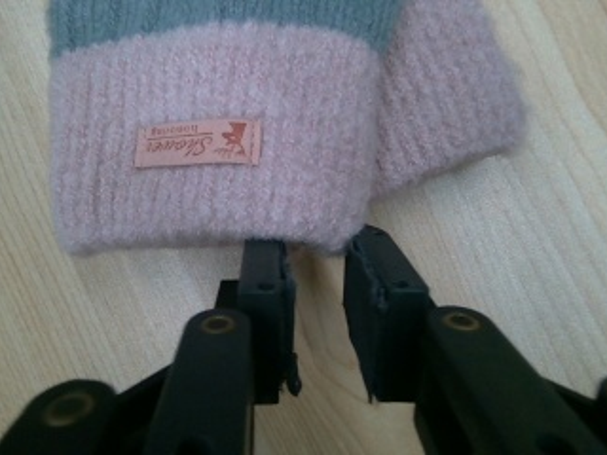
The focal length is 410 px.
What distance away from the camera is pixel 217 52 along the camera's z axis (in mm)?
102

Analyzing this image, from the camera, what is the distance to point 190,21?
0.340ft

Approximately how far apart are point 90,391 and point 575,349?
0.133 meters

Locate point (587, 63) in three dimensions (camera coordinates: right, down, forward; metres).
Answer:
(0.083, -0.049, 0.127)

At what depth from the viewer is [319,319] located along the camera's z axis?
4.84 inches

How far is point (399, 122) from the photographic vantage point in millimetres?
119

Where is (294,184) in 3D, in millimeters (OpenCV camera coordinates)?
(-2, -11, 102)

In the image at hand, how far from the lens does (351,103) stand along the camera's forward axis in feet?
0.343

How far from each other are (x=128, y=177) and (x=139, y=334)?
50 millimetres

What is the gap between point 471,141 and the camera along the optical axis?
119mm

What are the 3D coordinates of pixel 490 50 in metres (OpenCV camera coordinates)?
(0.052, -0.050, 0.119)

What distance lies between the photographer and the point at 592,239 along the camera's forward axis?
127 millimetres

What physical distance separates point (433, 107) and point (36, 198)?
0.396 feet

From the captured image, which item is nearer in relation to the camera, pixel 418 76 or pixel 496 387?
pixel 496 387

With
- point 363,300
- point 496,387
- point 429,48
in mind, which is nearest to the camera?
point 496,387

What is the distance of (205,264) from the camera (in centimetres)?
12.2

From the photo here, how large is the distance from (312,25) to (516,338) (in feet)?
0.351

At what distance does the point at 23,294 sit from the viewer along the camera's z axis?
120mm

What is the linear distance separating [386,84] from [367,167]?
0.028m

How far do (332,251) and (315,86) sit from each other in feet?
0.138

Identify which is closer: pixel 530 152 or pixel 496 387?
pixel 496 387

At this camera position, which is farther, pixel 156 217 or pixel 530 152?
pixel 530 152

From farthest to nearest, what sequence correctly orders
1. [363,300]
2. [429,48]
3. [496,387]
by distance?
[429,48]
[363,300]
[496,387]
